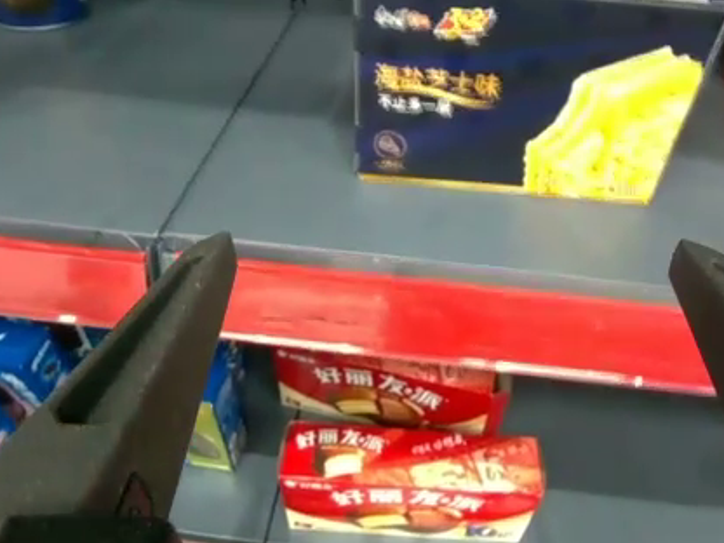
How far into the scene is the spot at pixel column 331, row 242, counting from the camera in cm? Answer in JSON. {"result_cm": 28.6}
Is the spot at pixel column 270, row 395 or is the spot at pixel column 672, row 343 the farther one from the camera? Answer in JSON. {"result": "spot at pixel column 270, row 395"}
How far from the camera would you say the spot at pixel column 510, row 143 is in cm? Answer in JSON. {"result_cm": 29.7}
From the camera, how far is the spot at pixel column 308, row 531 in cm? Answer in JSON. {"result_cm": 59.7}
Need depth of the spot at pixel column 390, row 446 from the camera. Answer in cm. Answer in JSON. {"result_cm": 54.5}
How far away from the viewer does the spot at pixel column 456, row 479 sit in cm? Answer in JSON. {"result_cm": 52.6}
